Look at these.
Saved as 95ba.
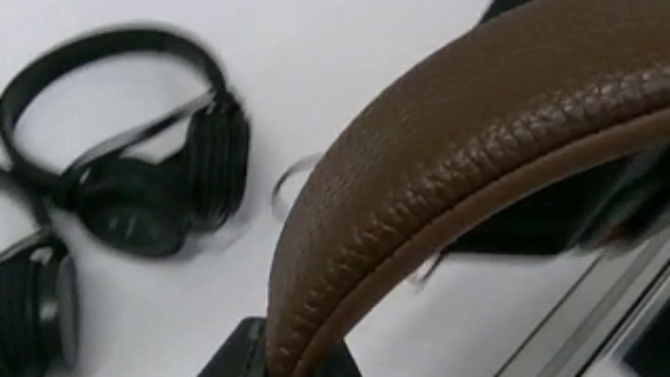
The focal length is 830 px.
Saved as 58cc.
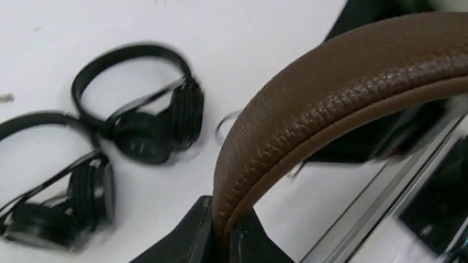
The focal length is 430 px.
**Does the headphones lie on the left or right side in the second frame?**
left

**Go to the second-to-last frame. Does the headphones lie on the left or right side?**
left

